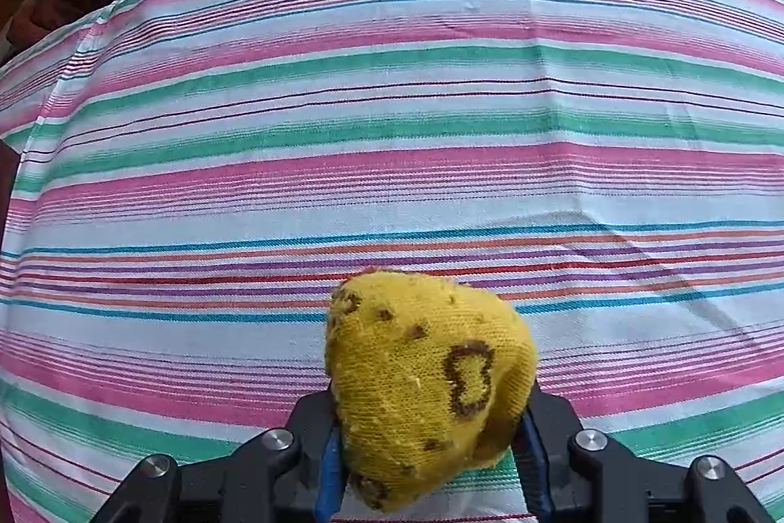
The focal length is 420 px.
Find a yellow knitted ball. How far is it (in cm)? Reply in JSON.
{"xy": [428, 379], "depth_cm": 8.0}
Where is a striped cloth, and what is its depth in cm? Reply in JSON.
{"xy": [476, 127], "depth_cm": 17.6}
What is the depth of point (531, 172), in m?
0.166
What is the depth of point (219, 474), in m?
0.068
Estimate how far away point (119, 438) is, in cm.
12.4
